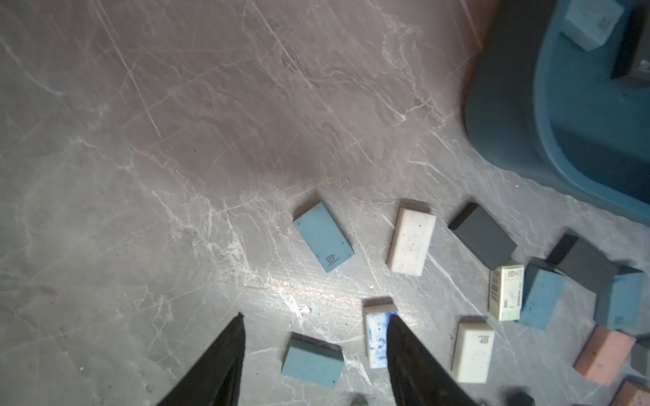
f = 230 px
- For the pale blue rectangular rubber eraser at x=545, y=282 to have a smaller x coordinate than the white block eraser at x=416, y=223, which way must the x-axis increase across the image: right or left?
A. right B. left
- B. left
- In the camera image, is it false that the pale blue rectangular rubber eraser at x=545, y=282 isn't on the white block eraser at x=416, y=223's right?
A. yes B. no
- A. yes
